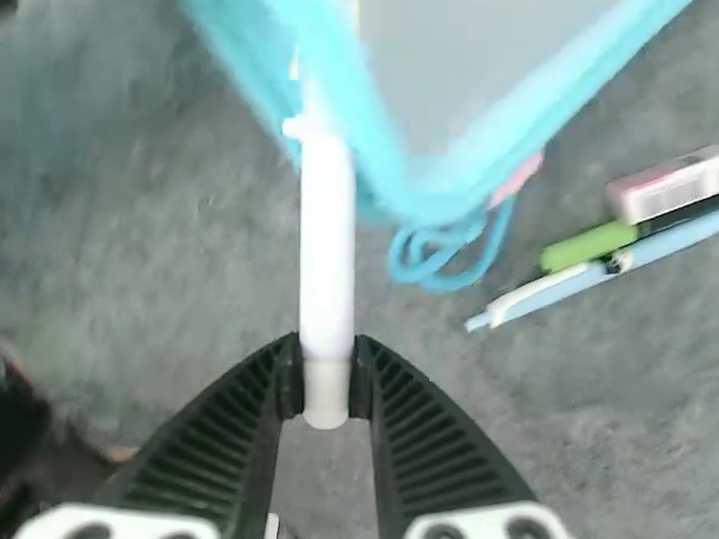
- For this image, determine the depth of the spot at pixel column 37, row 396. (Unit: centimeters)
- About 26 centimeters
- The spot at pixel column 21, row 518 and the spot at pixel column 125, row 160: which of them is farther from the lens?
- The spot at pixel column 21, row 518
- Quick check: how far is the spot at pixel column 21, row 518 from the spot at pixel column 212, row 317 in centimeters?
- About 15 centimeters
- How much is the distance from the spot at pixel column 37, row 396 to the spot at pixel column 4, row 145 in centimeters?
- About 12 centimeters
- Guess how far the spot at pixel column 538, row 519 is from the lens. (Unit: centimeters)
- About 8 centimeters
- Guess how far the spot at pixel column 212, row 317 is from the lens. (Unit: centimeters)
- About 25 centimeters
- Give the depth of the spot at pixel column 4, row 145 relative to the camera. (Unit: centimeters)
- About 22 centimeters
